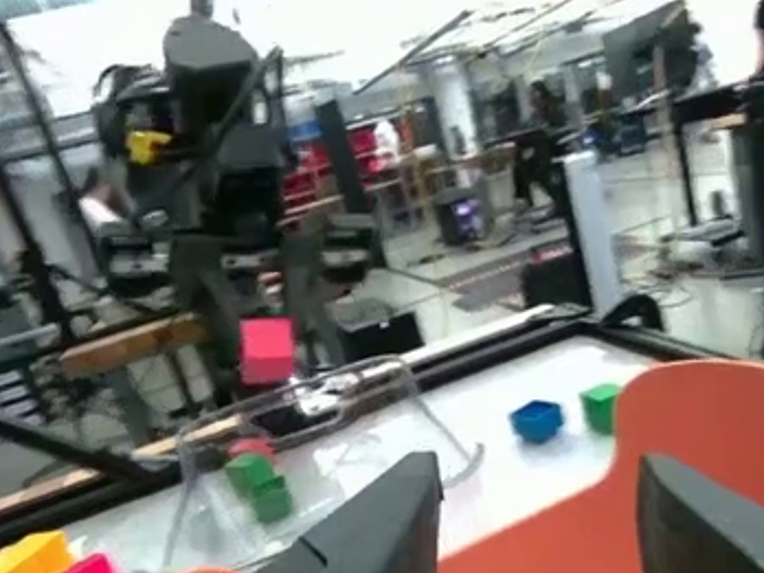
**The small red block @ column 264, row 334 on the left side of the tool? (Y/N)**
Y

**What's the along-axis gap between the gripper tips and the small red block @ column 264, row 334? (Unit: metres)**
around 0.324 m

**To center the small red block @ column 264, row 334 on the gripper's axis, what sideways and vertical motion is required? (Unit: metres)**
left by 0.140 m, down by 0.078 m

